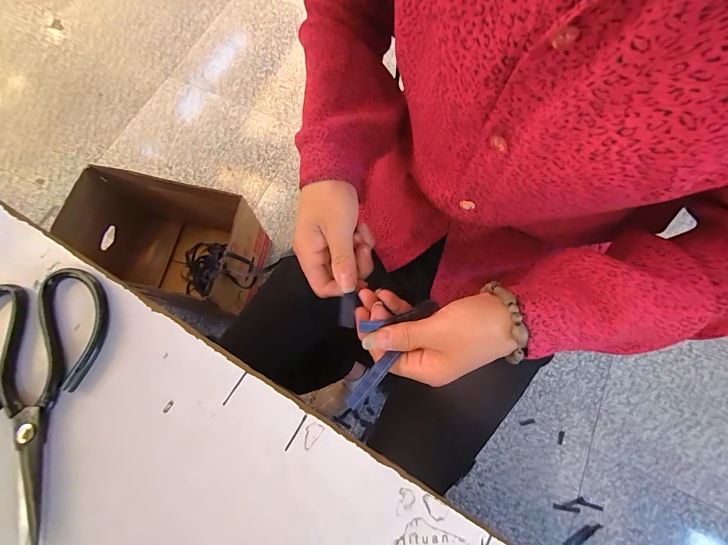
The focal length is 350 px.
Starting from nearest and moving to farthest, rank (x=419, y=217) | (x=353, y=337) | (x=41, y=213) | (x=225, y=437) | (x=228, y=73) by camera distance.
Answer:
1. (x=225, y=437)
2. (x=419, y=217)
3. (x=353, y=337)
4. (x=41, y=213)
5. (x=228, y=73)

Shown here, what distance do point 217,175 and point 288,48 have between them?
621mm

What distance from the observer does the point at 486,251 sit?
1.268 ft

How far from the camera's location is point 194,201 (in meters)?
0.97

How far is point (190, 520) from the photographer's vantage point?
23.7 cm

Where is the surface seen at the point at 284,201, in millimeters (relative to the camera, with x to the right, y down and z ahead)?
(-272, -242, 1193)

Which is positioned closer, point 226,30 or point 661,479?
point 661,479

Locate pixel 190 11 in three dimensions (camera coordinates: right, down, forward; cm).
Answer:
(-70.1, -105.4, 141.2)

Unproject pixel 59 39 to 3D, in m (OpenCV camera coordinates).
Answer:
(-1.189, -0.908, 1.366)

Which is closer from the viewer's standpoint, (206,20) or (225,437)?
(225,437)

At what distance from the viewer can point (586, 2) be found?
148mm

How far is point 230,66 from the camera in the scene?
4.415ft

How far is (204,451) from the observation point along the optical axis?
251 millimetres

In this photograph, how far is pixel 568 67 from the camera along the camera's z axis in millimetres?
179

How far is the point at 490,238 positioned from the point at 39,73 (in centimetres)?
181.2

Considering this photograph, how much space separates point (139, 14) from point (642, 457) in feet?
7.58

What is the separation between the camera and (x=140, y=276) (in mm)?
1094

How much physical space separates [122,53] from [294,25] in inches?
26.69

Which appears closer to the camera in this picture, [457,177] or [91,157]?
[457,177]

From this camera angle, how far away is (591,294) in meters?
0.24

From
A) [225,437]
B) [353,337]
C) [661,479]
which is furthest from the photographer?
[661,479]

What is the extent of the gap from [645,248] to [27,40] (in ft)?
6.79

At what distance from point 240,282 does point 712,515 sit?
1.38 metres
